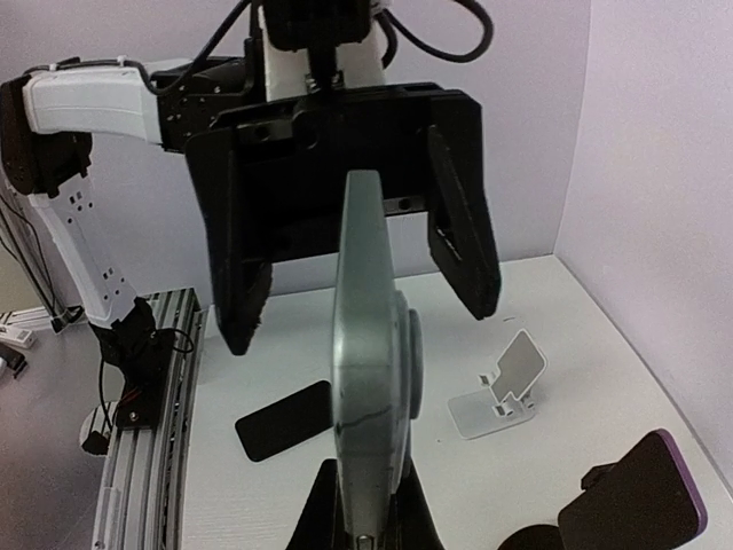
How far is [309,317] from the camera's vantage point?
2.180ft

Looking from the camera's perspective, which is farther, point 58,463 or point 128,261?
point 128,261

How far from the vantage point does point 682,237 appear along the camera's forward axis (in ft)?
1.43

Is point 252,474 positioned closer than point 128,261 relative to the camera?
Yes

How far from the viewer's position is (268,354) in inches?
23.68

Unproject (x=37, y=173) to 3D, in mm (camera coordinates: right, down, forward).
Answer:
(-321, -102, 294)

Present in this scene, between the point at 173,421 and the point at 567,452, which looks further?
the point at 173,421

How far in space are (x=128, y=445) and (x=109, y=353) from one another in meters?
0.13

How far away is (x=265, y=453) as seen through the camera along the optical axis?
45.8cm

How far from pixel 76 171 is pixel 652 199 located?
77.3cm

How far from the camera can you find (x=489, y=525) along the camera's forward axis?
36.7cm

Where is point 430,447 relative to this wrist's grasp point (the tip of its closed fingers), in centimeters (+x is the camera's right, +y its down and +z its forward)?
(9.1, 16.4, 36.7)

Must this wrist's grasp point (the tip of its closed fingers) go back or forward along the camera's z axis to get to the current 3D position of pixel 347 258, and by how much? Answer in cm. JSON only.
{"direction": "back", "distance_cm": 2.9}

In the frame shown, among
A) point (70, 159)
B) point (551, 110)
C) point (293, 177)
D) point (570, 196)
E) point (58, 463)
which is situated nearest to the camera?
point (293, 177)

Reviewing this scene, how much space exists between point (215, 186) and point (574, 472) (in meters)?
0.51

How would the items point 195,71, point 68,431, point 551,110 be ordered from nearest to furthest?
point 195,71
point 68,431
point 551,110

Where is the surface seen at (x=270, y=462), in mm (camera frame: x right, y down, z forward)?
(-111, 235, 452)

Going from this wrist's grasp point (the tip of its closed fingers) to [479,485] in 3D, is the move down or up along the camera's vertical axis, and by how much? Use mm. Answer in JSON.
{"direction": "down", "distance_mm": 198}

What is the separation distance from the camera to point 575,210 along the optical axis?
2.279 feet

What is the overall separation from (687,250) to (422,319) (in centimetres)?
44.0

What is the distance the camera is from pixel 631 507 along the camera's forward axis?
17.2 cm

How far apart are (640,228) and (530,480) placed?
42.4 cm

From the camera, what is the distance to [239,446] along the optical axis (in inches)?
18.51

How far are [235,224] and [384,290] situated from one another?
0.226ft

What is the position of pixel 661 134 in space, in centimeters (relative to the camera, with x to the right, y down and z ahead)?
(44.4, -20.7, 43.5)

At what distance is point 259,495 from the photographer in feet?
1.36

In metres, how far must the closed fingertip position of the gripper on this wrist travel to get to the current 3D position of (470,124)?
0.12
